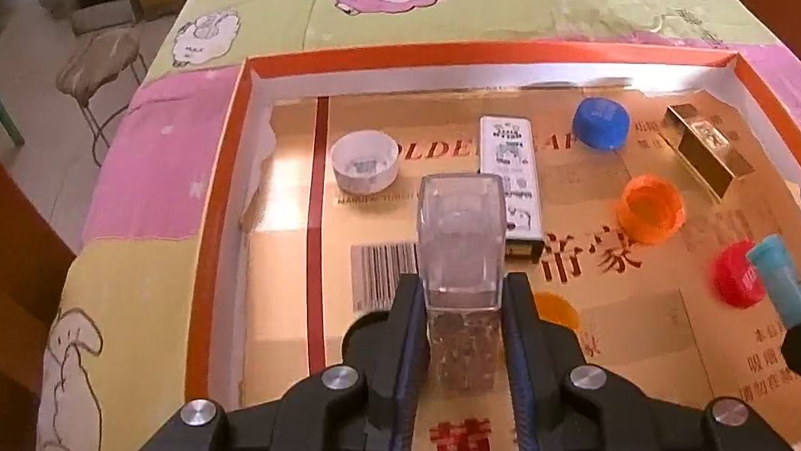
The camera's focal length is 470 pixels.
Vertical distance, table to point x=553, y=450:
3 inches
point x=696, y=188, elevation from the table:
0 inches
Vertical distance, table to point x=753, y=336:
0 inches
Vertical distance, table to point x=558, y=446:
3 inches
